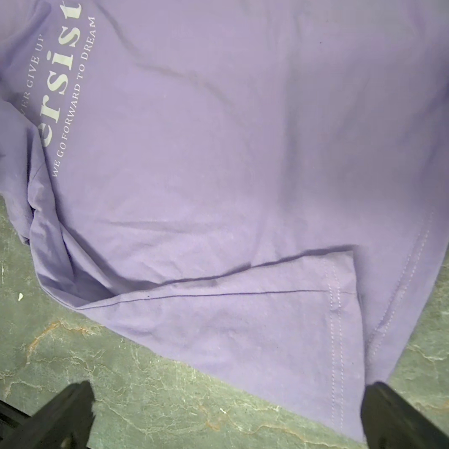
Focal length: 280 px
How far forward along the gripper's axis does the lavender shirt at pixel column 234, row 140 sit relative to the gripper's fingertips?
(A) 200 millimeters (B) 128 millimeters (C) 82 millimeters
(A)
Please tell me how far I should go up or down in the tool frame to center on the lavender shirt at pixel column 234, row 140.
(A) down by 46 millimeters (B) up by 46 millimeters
(B)
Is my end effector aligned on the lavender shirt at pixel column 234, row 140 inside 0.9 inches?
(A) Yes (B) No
(B)
